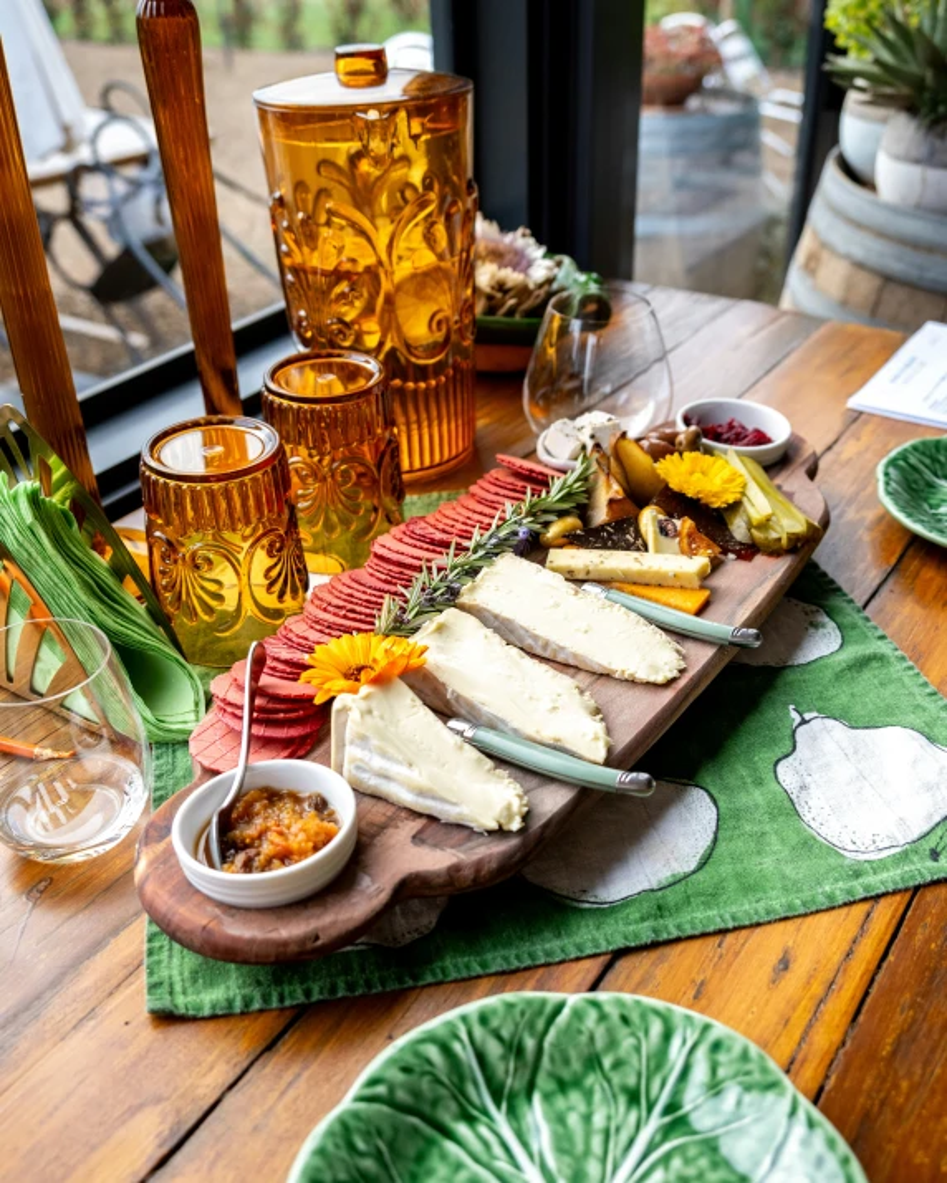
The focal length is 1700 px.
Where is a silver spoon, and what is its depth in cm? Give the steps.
Position in the image: (244, 748)
Endpoints: (212, 866), (262, 642)
Apparent size = sqrt((262 - 212)**2 + (866 - 642)**2) = 230 px
True size ~ 9.9 cm
Distance = focal length * true size / apparent size = 1700 * 9.9 / 230 = 73.2 cm
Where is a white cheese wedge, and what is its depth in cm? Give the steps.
Position in the image: (568, 622)
Endpoints: (471, 583), (681, 669)
Apparent size = sqrt((681 - 471)**2 + (669 - 583)**2) = 227 px
True size ~ 10.4 cm
Distance = focal length * true size / apparent size = 1700 * 10.4 / 227 = 77.9 cm
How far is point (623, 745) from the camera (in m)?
0.726
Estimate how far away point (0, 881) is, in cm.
71.6
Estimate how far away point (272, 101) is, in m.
0.879
